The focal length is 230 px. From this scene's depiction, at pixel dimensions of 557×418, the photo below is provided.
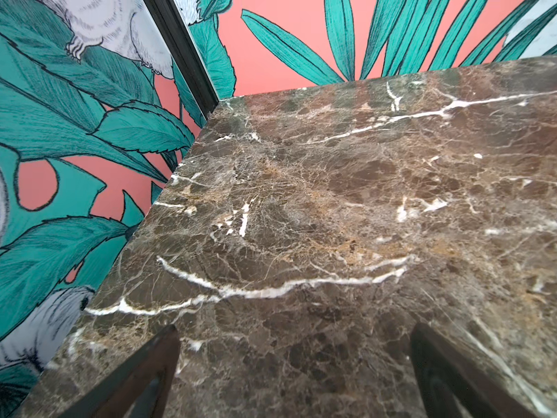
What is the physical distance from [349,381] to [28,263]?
0.306m

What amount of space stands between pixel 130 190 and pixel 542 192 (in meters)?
0.449

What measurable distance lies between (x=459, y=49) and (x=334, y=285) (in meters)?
0.376

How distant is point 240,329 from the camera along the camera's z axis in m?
0.181

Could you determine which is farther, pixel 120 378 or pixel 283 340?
pixel 283 340

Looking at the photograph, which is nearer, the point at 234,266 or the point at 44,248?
the point at 234,266

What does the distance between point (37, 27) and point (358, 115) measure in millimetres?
352

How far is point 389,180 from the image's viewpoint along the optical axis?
223 millimetres

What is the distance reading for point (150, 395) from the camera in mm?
84

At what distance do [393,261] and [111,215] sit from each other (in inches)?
13.18

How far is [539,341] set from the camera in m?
0.128

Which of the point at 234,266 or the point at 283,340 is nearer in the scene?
the point at 283,340

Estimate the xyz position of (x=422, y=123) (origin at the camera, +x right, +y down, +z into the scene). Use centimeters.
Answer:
(16.6, -9.2, 25.7)

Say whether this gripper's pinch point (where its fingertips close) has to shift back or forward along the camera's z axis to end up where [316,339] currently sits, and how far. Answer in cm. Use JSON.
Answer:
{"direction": "forward", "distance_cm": 6.7}

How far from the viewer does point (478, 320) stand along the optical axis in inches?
5.57

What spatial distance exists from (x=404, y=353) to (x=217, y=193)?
0.226m

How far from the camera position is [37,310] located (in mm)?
252

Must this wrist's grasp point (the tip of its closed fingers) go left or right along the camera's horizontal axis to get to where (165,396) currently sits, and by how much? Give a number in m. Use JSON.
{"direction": "left", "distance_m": 0.046}

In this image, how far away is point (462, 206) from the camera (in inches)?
7.36

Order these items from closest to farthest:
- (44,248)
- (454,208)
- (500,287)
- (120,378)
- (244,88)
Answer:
(120,378)
(500,287)
(454,208)
(44,248)
(244,88)

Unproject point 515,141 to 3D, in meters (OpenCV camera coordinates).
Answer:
(0.228, -0.061, 0.209)

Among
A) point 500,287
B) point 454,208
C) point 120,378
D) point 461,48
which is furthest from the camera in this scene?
point 461,48

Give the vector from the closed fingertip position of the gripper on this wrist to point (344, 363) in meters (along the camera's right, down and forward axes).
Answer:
(0.037, 0.044, 0.054)

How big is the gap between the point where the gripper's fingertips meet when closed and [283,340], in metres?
0.082

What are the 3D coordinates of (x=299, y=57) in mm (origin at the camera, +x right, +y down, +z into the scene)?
(36, -234, 379)

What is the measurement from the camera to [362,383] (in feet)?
0.464

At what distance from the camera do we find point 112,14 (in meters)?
0.313
